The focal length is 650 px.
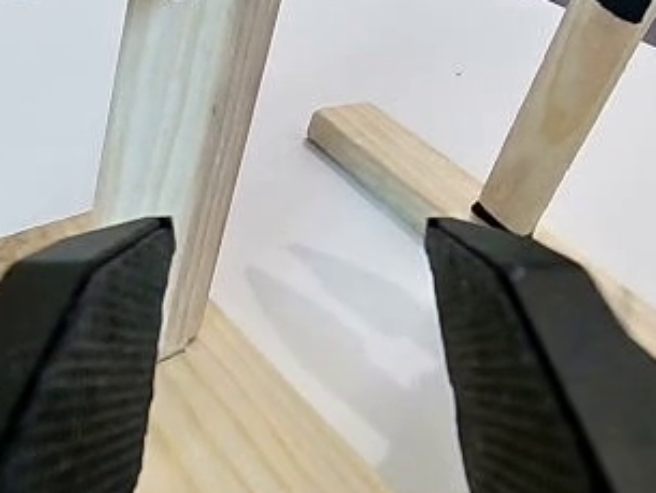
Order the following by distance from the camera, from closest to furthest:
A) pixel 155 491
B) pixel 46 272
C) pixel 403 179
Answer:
pixel 46 272
pixel 155 491
pixel 403 179

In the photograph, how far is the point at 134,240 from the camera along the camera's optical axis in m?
0.085

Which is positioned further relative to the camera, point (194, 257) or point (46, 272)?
point (194, 257)

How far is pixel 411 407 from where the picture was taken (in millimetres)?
223

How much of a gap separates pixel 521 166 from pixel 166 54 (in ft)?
0.514

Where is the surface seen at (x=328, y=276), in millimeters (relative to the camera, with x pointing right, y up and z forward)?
(0, -12, 262)

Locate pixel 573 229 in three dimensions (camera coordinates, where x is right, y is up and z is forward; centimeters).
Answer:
(12.2, 0.9, 33.4)

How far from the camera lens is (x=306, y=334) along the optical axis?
23.6cm

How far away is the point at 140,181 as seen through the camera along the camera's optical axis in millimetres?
165

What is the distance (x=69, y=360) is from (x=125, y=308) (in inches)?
0.65

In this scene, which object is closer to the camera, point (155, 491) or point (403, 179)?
point (155, 491)

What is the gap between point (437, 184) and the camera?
305mm

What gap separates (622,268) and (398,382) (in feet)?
0.489

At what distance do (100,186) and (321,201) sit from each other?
0.141 metres

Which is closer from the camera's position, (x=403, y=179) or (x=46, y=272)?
(x=46, y=272)

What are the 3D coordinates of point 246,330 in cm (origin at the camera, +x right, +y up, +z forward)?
(-2.9, -2.9, 23.0)

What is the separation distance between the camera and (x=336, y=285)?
0.259 meters

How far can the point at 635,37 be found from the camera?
0.222 meters

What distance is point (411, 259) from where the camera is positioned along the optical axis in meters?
0.284

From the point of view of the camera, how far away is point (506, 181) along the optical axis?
0.865 ft

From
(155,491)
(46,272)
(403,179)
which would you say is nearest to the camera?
(46,272)

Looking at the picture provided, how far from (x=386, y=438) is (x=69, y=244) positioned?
0.152 meters
